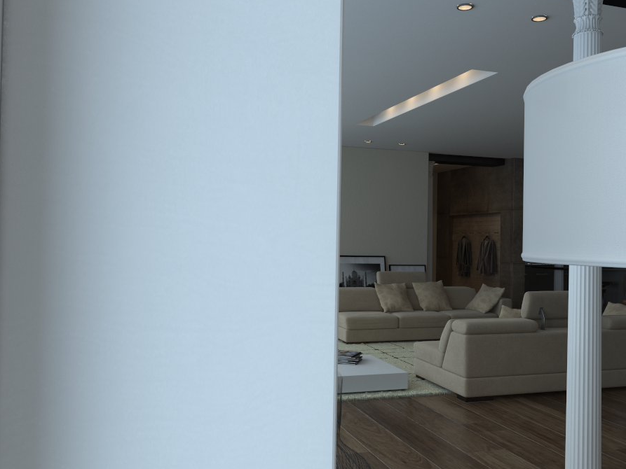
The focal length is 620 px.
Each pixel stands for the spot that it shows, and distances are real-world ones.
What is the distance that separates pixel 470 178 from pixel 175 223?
12.9m

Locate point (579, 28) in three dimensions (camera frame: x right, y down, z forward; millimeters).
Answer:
(1520, -1178, 3512)

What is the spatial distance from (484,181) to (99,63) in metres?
12.5

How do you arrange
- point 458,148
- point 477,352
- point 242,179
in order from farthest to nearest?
point 458,148 > point 477,352 > point 242,179

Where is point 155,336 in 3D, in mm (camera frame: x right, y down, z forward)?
(-152, 98, 601)

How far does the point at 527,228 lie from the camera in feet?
4.19

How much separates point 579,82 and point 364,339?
7371mm

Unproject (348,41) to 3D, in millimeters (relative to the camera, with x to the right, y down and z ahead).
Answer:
(288, -1555, 4985)

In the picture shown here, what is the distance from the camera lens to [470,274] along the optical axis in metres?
13.1

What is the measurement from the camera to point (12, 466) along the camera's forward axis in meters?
0.56

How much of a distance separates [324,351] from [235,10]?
0.36 m

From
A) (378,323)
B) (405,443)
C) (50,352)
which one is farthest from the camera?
(378,323)

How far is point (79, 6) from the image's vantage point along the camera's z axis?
58 cm

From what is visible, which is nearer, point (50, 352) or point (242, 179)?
point (50, 352)

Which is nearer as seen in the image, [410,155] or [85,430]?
[85,430]

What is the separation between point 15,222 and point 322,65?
1.10 ft

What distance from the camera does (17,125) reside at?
566mm

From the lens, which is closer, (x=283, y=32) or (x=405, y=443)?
(x=283, y=32)

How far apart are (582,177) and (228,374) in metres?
0.77

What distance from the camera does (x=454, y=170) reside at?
13.6 metres

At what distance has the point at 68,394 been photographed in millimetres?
579

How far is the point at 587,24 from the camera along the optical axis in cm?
348

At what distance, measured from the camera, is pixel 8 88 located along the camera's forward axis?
56cm
